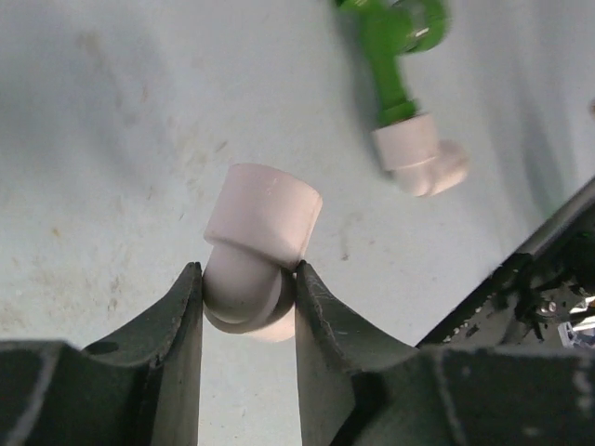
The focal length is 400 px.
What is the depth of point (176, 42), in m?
0.214
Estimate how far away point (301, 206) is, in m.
0.138
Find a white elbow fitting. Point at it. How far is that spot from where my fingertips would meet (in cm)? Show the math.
Where the fingertips would meet: at (252, 271), depth ~ 14.9 cm
White elbow fitting: at (269, 204), depth ~ 13.3 cm
Ahead = object depth - fingertip depth = 13.3 - 14.9 = -1.6 cm
Right of the fingertips ~ 0.6 cm
Down from the fingertips ~ -2.4 cm
Total distance = sqrt(ahead**2 + right**2 + down**2) = sqrt((-1.6)**2 + 0.6**2 + (-2.4)**2) = 2.9 cm
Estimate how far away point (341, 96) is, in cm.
27.1
